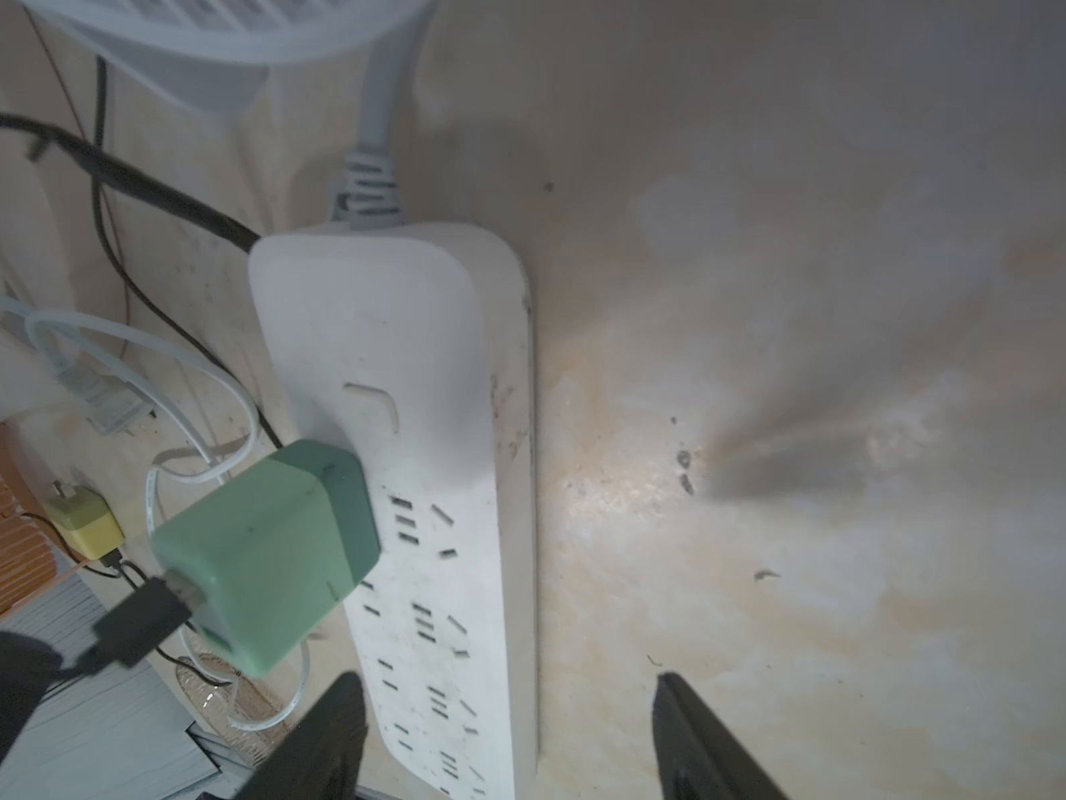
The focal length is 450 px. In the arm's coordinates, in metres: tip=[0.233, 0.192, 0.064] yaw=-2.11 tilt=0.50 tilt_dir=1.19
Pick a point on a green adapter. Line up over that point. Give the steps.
Green adapter: pixel (276, 545)
Going straight down, the gripper lands at: (596, 515)
Gap right in the picture ~ -0.059 m
Gap up in the picture ~ 0.013 m (as if seen from straight overhead; perspective puts the point's pixel below the landing spot)
Picture right, in the arm's axes = (cos(yaw), sin(yaw)) = (cos(-2.11), sin(-2.11)) = (-0.513, -0.858)
Picture up, in the arm's axes = (-sin(yaw), cos(yaw)) = (0.858, -0.513)
Move = gap right * picture right + gap up * picture up = -0.059 * (-0.513, -0.858) + 0.013 * (0.858, -0.513) = (0.041, 0.044) m
New position = tip + move = (0.233, 0.192) + (0.041, 0.044) = (0.274, 0.236) m
Distance to move = sqrt(0.041**2 + 0.044**2) = 0.060 m
Already lined up (within 0.02 m)? 0.060 >= 0.02, so no
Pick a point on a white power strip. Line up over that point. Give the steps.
White power strip: pixel (396, 315)
Going straight down, the gripper lands at: (596, 515)
Gap right in the picture ~ -0.040 m
Gap up in the picture ~ 0.061 m
Picture right, in the arm's axes = (cos(yaw), sin(yaw)) = (cos(-2.11), sin(-2.11)) = (-0.513, -0.858)
Picture up, in the arm's axes = (-sin(yaw), cos(yaw)) = (0.858, -0.513)
Move = gap right * picture right + gap up * picture up = -0.040 * (-0.513, -0.858) + 0.061 * (0.858, -0.513) = (0.073, 0.003) m
New position = tip + move = (0.233, 0.192) + (0.073, 0.003) = (0.306, 0.195) m
Distance to move = sqrt(0.073**2 + 0.003**2) = 0.073 m
Already lined up (within 0.02 m)? 0.073 >= 0.02, so no
